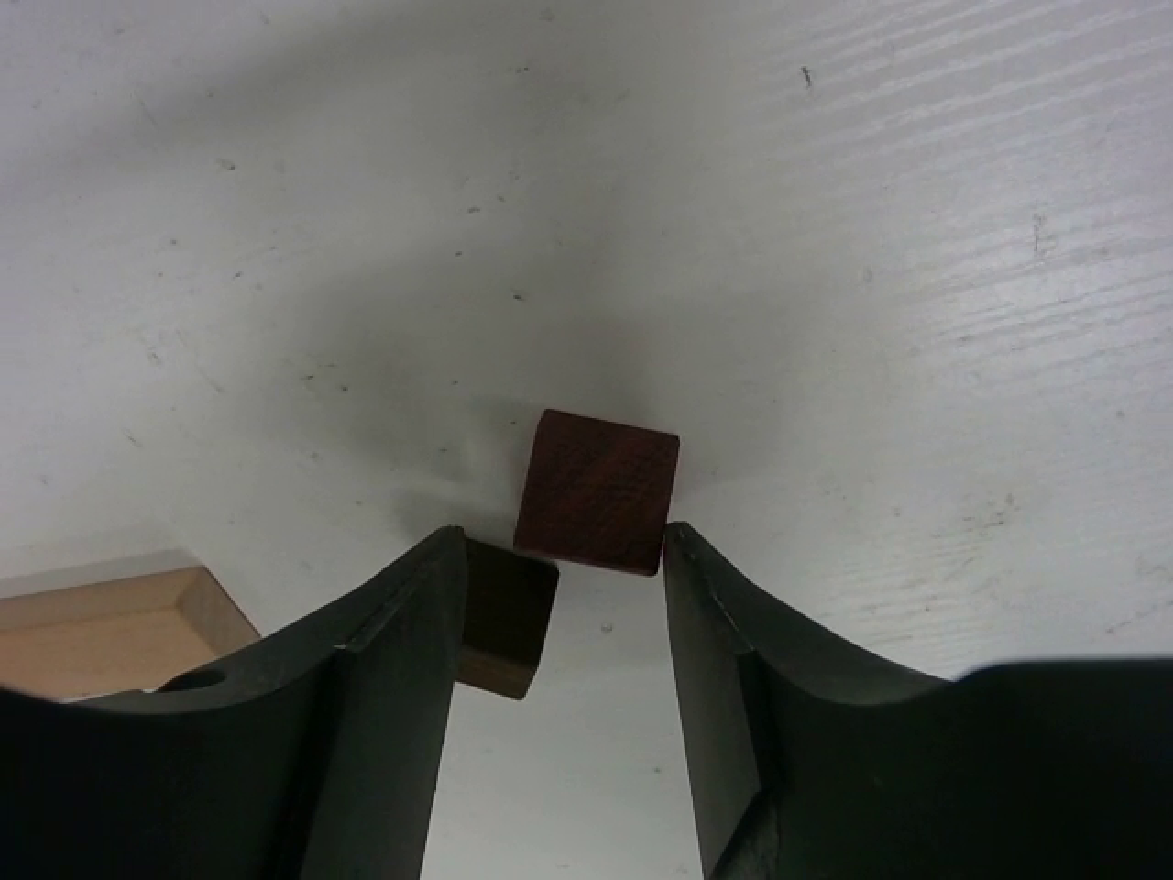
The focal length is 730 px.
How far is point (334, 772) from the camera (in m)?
0.074
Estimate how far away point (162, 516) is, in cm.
18.1
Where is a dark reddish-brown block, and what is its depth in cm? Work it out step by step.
Pixel: (600, 475)
Opposite edges: (526, 478), (668, 507)
Apparent span = √((668 - 526)² + (507 - 478)²) = 145 px
True span ≈ 2.9 cm
Distance from the camera = focal length · true span / apparent span = 730 · 2.9 / 145 = 14.6 cm
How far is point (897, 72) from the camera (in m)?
0.109
